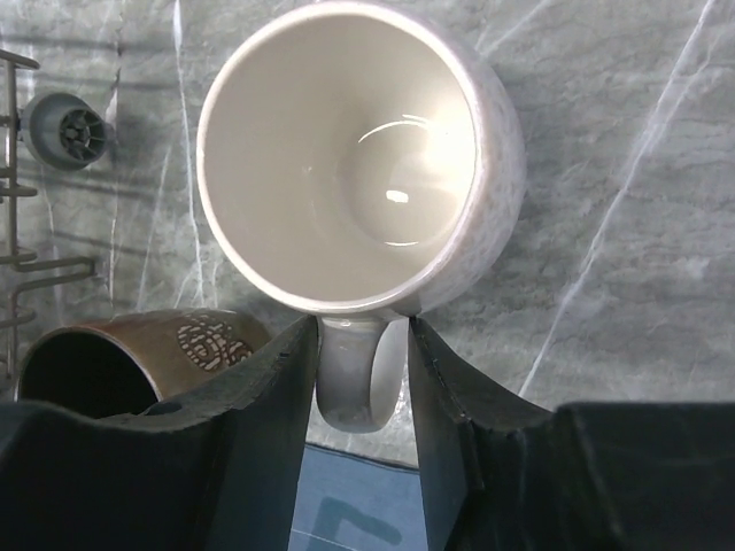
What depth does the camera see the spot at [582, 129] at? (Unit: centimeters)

The spot at [582, 129] sits 17.3 centimeters from the camera.

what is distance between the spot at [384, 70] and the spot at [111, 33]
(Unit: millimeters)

The direct distance between the spot at [384, 70] and the spot at [111, 33] works out to 179 millimeters.

